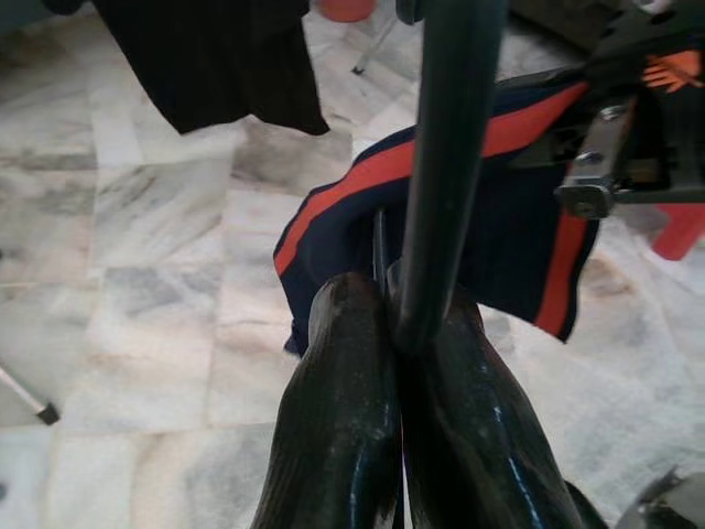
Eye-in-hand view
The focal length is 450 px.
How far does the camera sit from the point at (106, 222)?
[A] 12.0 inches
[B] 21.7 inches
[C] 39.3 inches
[C]
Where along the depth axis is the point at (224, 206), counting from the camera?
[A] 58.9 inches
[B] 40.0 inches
[B]
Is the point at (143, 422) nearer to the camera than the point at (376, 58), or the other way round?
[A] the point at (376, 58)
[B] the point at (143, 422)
[B]
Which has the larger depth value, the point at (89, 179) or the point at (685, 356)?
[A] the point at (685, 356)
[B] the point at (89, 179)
[B]
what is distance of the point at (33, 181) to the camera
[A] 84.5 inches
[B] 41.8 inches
[B]
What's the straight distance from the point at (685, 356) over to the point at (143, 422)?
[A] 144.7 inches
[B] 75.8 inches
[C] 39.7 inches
[C]
